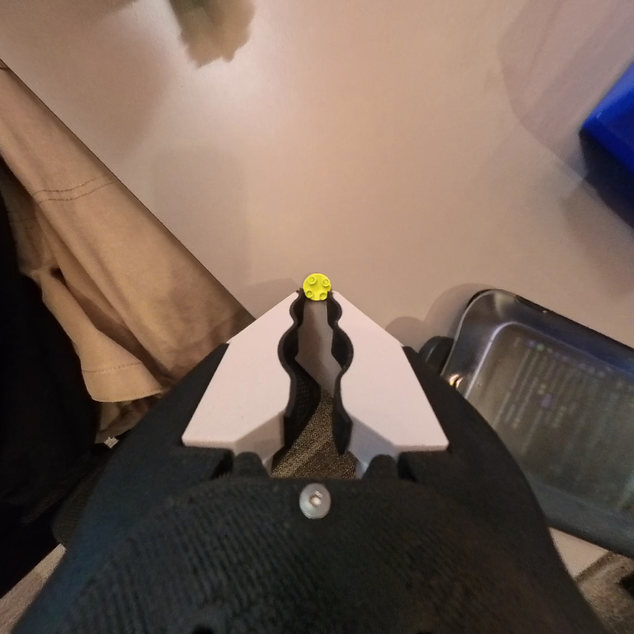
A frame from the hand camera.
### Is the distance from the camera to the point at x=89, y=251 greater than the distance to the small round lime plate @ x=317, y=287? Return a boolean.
True

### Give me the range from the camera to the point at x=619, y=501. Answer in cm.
15.3 centimetres

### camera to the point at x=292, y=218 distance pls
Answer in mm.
152 millimetres

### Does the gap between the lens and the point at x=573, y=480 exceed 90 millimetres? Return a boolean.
True

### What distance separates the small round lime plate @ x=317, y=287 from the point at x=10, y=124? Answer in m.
0.218 metres

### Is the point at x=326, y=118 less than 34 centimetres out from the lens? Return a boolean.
True

